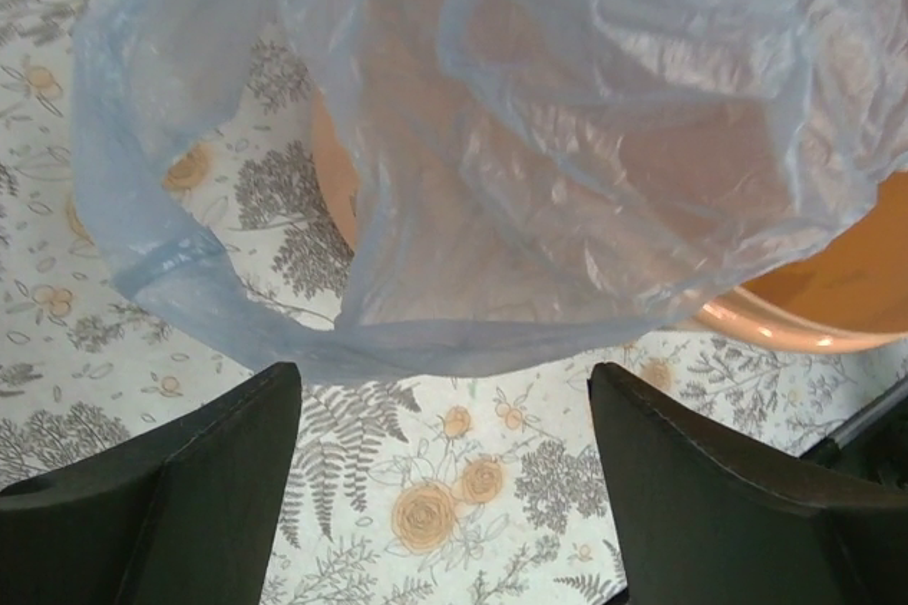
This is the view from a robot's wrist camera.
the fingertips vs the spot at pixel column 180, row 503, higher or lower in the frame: higher
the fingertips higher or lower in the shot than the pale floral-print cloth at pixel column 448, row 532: higher
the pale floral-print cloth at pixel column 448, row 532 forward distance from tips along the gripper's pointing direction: 4.3 cm
